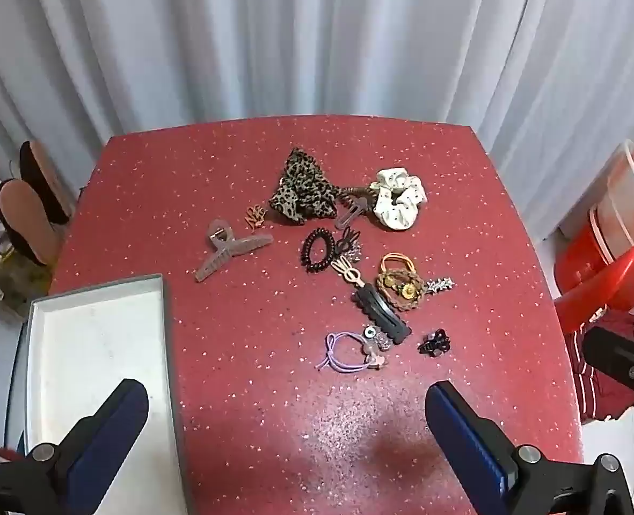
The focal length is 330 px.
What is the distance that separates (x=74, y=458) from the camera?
0.168ft

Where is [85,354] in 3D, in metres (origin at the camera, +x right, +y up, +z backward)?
(-0.286, -0.116, -0.326)

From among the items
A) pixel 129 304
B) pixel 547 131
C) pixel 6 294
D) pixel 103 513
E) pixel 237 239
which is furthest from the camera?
pixel 6 294

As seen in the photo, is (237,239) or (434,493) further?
(237,239)

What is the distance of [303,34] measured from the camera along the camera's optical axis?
0.499m

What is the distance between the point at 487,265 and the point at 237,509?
0.451 metres

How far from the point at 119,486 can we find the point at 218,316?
239 millimetres

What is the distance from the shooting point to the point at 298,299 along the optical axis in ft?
1.293

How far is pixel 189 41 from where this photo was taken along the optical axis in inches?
20.41

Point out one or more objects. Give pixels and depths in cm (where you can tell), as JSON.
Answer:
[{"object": "black spiral tie", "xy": [318, 249]}, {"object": "purple hair tie", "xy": [343, 350]}, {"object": "empty white tray", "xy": [104, 392]}, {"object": "red speckled table", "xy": [282, 457], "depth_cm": 29.6}, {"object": "leopard scrunchie", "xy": [303, 189], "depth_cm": 44.2}, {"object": "black snap clip", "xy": [381, 315], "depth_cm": 38.5}]

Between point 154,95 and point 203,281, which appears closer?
point 203,281

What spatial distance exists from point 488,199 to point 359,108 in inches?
12.10

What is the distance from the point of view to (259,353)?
355 millimetres

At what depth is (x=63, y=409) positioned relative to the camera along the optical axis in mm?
285

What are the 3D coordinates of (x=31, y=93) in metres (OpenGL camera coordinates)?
(-0.621, 0.397, -0.470)

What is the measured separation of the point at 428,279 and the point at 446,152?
292 millimetres

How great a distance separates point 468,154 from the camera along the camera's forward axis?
580 mm

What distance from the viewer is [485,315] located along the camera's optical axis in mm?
399
